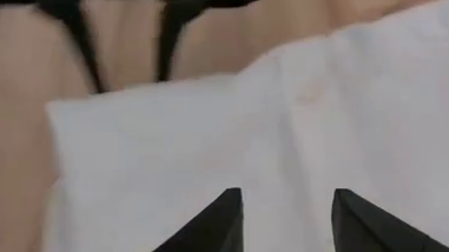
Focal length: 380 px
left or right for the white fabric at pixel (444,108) Right.
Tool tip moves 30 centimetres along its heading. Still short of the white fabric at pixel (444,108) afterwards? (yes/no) No.
